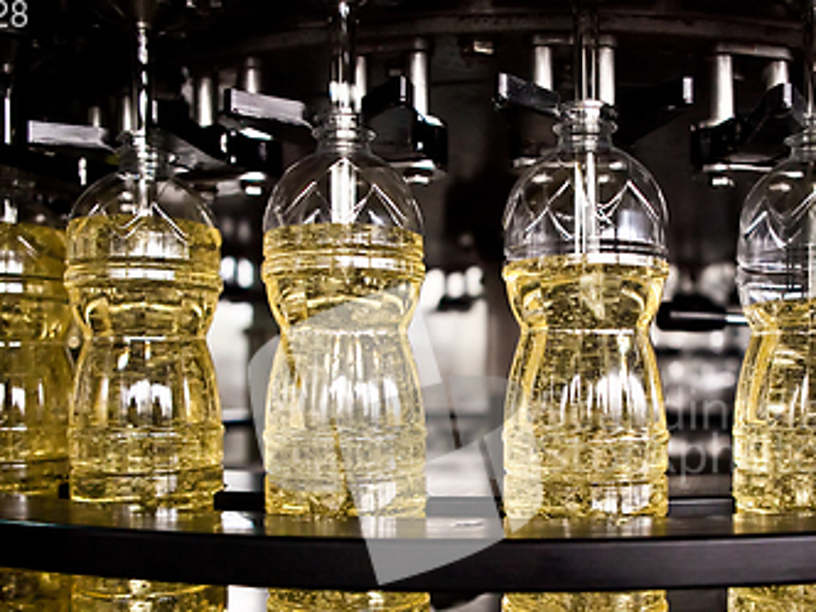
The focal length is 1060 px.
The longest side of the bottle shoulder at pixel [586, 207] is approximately 3.2 inches.
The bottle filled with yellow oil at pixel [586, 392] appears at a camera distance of 20.1 inches.
